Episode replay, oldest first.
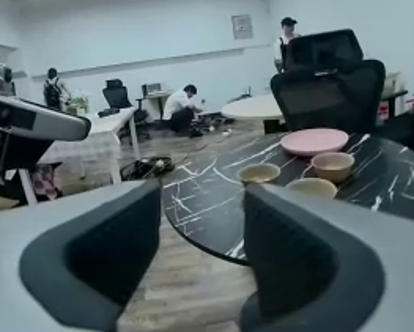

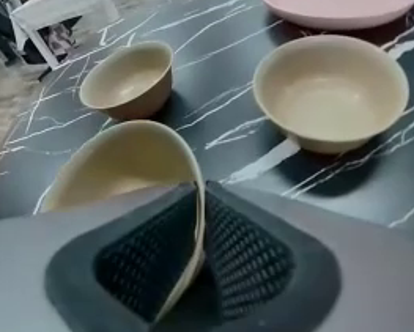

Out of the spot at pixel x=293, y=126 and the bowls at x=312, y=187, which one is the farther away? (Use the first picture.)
My answer is the spot at pixel x=293, y=126.
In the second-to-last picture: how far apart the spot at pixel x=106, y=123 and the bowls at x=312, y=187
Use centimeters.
Roughly 166.5 centimeters.
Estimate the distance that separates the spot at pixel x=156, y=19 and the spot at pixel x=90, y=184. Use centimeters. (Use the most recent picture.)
roughly 40.0 centimeters
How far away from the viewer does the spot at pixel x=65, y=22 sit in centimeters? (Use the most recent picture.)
Roughly 141.4 centimeters from the viewpoint.
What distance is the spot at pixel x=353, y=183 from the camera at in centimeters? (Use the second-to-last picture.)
The spot at pixel x=353, y=183 sits about 60.0 centimeters away.
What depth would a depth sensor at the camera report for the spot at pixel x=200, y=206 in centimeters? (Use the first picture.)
I'd estimate 64.8 centimeters.
